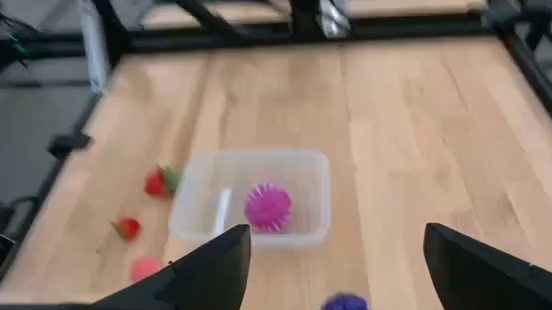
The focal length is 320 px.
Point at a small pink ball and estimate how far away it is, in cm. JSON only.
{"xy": [267, 206], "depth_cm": 35.8}
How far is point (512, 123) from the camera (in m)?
0.472
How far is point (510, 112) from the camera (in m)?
0.485
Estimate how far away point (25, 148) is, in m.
0.497
